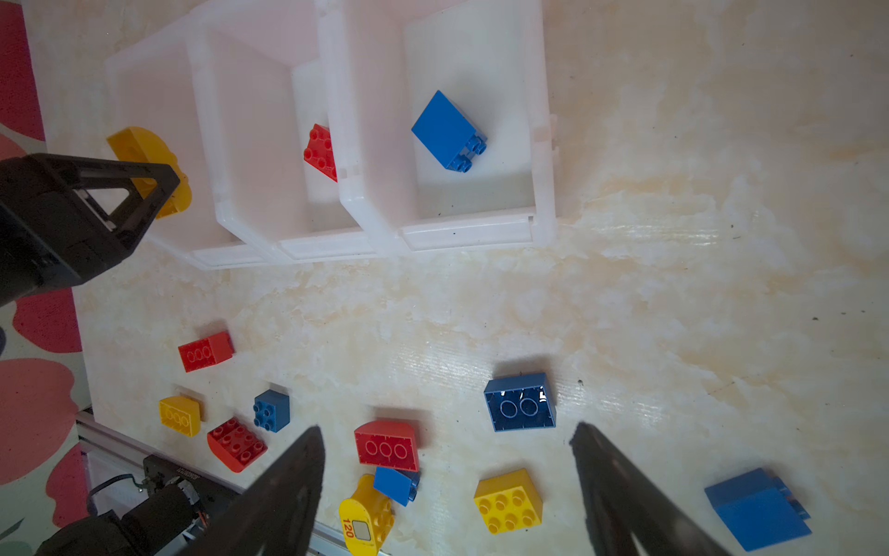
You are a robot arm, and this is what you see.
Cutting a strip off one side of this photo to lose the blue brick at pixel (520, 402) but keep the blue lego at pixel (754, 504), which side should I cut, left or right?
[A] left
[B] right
A
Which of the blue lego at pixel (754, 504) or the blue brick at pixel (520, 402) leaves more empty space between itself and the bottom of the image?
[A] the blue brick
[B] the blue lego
A
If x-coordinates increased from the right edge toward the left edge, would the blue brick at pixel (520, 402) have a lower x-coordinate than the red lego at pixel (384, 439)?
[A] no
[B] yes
B
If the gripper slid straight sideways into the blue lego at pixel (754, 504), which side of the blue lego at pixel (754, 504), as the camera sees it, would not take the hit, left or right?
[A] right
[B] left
A
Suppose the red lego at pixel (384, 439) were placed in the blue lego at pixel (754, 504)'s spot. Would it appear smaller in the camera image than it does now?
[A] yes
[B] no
B
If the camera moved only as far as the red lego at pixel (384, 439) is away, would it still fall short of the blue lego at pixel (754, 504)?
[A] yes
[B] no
B
